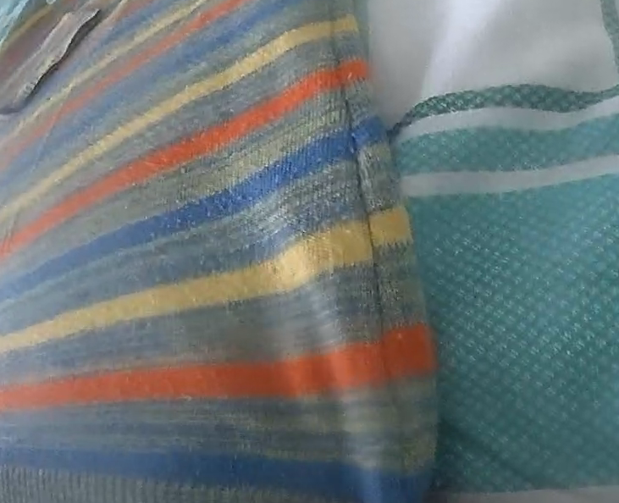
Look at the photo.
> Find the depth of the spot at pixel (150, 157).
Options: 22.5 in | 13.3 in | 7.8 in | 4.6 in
7.8 in
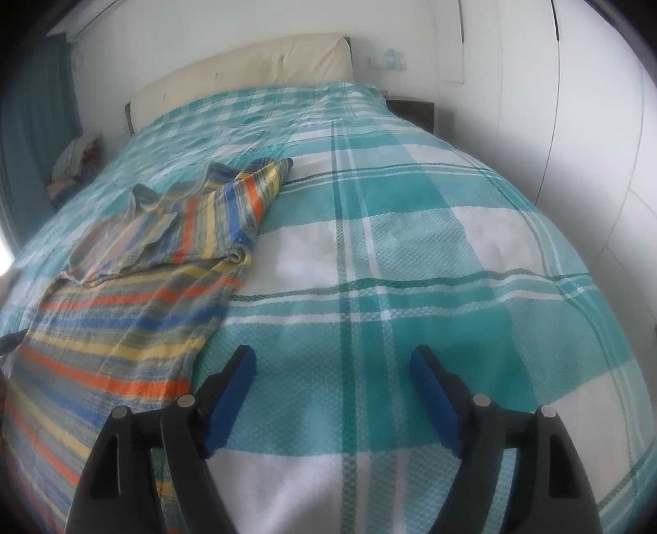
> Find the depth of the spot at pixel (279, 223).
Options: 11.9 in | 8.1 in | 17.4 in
8.1 in
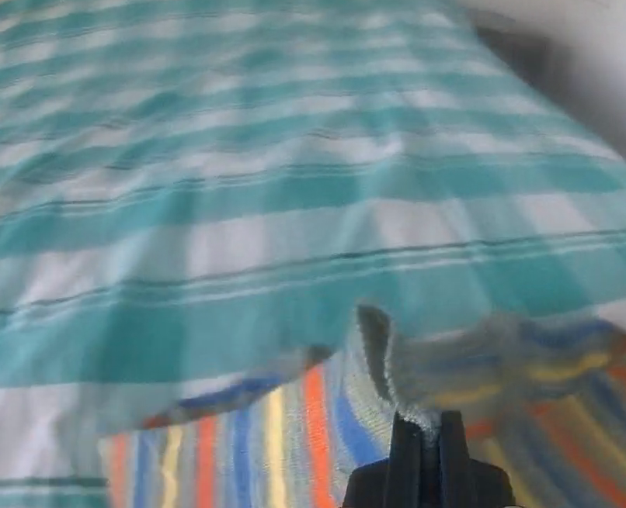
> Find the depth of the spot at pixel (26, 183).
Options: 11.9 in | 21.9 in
21.9 in
